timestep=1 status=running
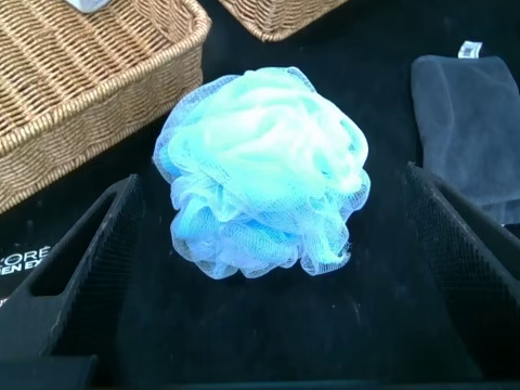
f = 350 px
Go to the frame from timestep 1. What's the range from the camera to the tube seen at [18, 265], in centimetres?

Somewhere near 22.8 cm.

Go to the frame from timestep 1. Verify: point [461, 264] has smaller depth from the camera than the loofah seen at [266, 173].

yep

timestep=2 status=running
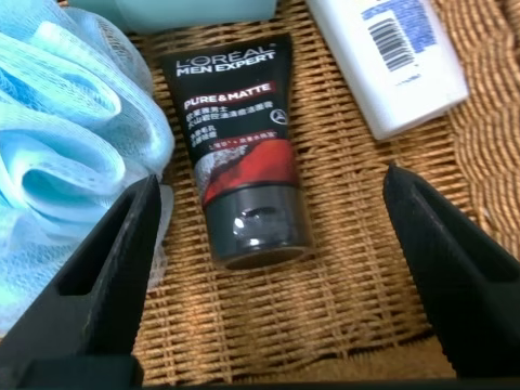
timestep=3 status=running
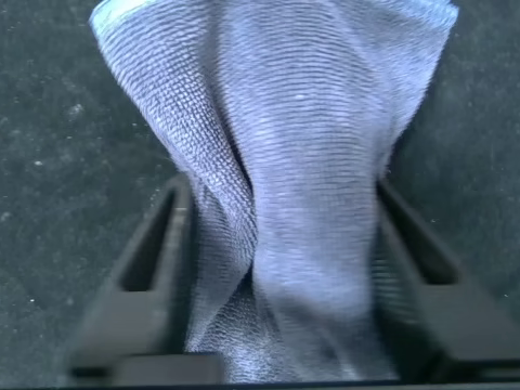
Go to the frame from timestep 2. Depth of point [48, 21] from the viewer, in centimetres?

The depth is 10.7 cm.

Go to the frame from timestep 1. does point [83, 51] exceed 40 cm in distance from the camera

nope

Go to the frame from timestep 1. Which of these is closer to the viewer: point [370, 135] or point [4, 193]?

It's point [4, 193].

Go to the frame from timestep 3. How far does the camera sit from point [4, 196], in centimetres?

Point [4, 196] sits about 10.8 cm away.

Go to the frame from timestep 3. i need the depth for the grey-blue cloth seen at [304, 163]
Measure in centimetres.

The camera is 8.6 cm from the grey-blue cloth seen at [304, 163].

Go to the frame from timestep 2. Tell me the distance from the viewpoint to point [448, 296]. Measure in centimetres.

Approximately 8.7 cm.

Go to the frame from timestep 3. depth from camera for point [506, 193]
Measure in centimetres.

13.0 cm.

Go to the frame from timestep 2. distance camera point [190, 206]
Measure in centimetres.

About 19.6 cm.

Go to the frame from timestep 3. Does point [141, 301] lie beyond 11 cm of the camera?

nope

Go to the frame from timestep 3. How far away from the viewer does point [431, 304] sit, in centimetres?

Around 7.2 cm.

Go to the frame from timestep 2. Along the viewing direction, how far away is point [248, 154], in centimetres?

Roughly 16.2 cm.

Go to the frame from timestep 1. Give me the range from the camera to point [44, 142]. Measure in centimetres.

Its depth is about 22.3 cm.

